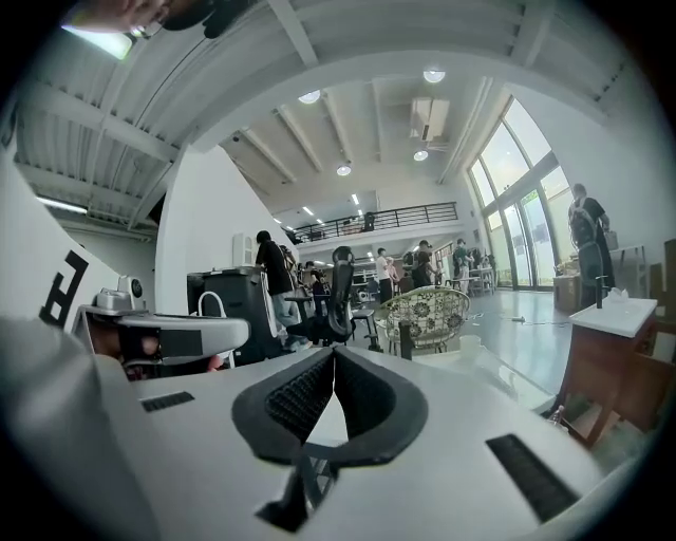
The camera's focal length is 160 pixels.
From the viewpoint of this photo, the surface at (x=281, y=236) is 4.42 m away.
For the surface at (x=225, y=243) versus the surface at (x=308, y=179), the deeper object is the surface at (x=308, y=179).
Of the surface at (x=335, y=336) and the surface at (x=410, y=192), the one farther from the camera is the surface at (x=410, y=192).
Comparing the surface at (x=308, y=124) with the surface at (x=456, y=227), the nearer to the camera is the surface at (x=308, y=124).
